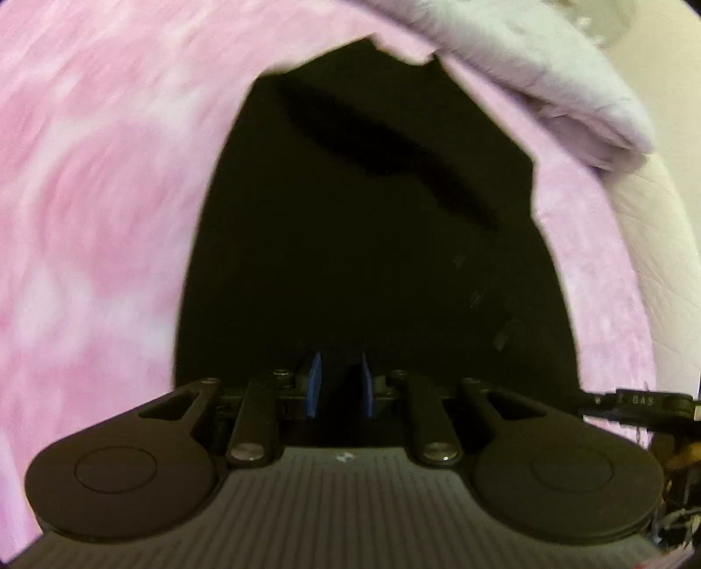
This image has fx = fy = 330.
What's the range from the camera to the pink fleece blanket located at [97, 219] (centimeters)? 16.8cm
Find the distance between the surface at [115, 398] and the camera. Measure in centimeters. 13.9cm
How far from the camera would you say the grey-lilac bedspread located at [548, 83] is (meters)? 0.538m
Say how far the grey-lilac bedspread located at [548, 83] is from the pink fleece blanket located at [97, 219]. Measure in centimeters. 83.7cm
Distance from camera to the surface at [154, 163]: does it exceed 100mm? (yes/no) yes
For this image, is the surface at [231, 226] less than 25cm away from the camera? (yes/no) yes
